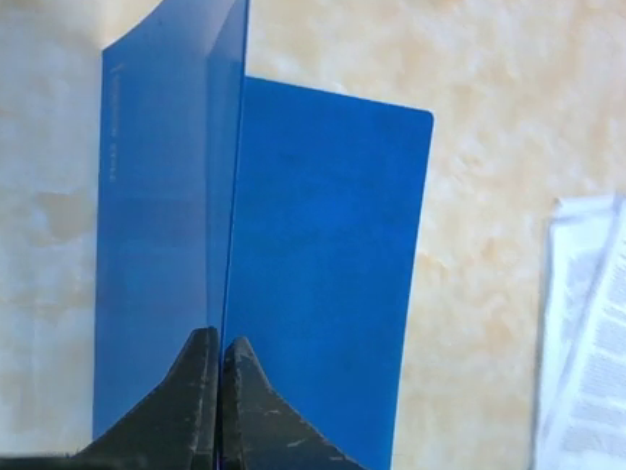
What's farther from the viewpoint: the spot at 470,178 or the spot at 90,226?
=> It would be the spot at 470,178.
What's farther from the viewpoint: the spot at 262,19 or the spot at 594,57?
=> It would be the spot at 594,57.
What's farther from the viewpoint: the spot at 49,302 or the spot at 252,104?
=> It would be the spot at 252,104.
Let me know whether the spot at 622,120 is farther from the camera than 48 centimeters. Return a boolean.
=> True
